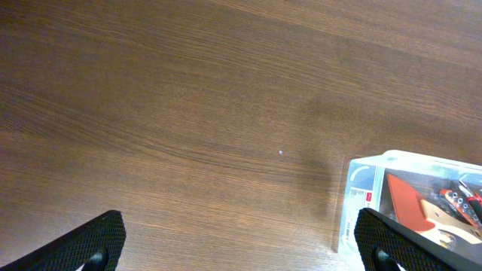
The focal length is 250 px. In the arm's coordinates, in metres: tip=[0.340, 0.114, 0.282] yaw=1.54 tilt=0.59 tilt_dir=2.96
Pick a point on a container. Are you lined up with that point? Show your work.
Container: at (361, 175)
Spot straight below the gripper: (222, 181)
Gap right in the picture ≈ 0.234 m
Gap up in the picture ≈ 0.011 m
Picture right, in the arm's axes = (cos(yaw), sin(yaw)) = (cos(1.54), sin(1.54)) = (0.031, 1.000)
Picture up, in the arm's axes = (-sin(yaw), cos(yaw)) = (-1.000, 0.031)
Move = gap right × picture right + gap up × picture up = 0.234 × (0.031, 1.000) + 0.011 × (-1.000, 0.031) = (-0.004, 0.234) m
New position = tip + move = (0.340, 0.114) + (-0.004, 0.234) = (0.336, 0.348) m
Distance to move = √((-0.004)² + 0.234²) = 0.234 m
Lined up (within 0.02 m)? 0.234 ≥ 0.02, so no
